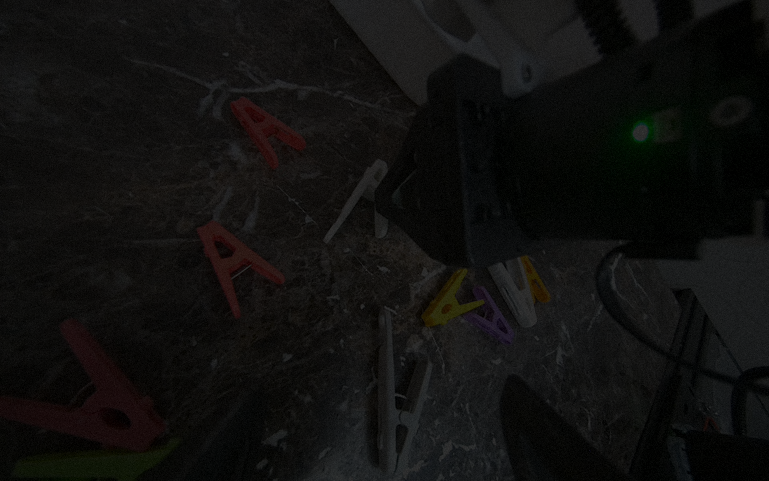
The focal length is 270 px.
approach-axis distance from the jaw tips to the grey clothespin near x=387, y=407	1.2 inches
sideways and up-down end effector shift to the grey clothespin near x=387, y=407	right 0.1 inches, then down 2.2 inches
